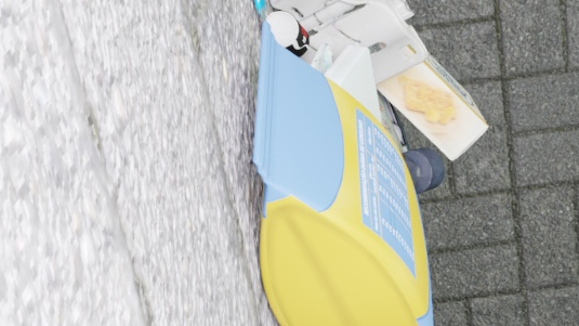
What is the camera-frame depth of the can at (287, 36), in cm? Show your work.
Edge pixels: (272, 12), (305, 53)
Real size parallel to the image plane ≈ 4.5 cm
Size in pixels = √((305 - 272)² + (53 - 12)²) = 53 px
Focal length ≈ 990 px
Distance from the camera = focal length × real size / size in pixels = 990 × 4.5 / 53 = 84.1 cm
